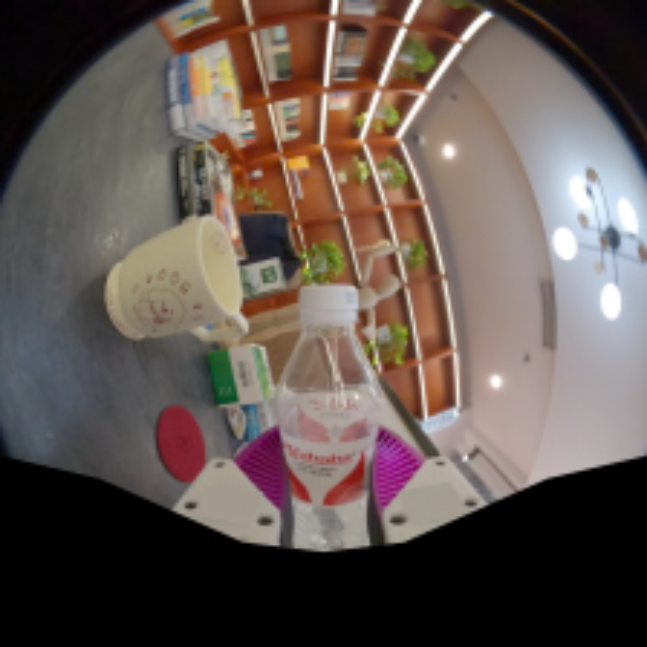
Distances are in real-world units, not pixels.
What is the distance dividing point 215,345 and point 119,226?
25.0 cm

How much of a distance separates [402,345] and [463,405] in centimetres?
123.5

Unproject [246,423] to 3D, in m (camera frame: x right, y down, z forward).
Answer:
(-0.138, 0.179, 0.411)

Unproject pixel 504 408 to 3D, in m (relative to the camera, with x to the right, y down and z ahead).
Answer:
(1.773, 0.850, 1.907)

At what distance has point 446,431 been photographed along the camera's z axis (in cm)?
249.8

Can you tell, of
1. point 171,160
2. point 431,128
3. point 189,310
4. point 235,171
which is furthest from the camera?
point 235,171

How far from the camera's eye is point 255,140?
1.927m

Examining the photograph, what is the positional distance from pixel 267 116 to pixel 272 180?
749 mm

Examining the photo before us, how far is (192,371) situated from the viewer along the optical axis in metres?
0.293

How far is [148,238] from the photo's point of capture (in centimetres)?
23.6

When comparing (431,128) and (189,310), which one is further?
(431,128)

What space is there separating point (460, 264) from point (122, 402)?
265.2 cm

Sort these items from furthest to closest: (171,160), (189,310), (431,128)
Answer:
(431,128)
(171,160)
(189,310)

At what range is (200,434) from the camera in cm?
26.2

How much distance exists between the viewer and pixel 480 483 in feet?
6.172

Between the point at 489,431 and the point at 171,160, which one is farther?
the point at 489,431

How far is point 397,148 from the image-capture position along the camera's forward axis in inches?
86.99

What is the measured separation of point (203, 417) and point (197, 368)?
0.222 feet

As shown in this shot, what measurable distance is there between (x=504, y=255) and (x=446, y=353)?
3.943ft

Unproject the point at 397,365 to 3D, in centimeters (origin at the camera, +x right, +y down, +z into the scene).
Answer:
(72.9, 42.8, 244.2)

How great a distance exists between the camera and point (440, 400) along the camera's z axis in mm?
2675

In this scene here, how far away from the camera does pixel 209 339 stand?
24.4 cm

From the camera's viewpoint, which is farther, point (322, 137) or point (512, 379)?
point (322, 137)
